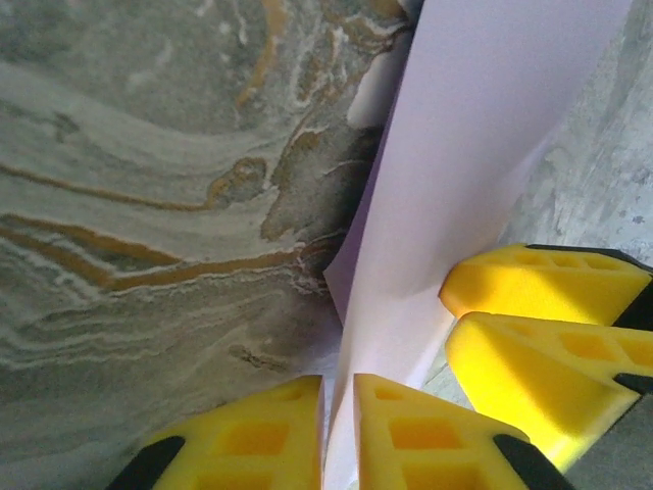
the spot at pixel <593, 335> range from camera (centimetres): 9.5
depth at the spot at pixel <371, 55> (centimetres): 6.3
the spot at pixel <204, 317> depth from viewpoint (centimetres): 6.3
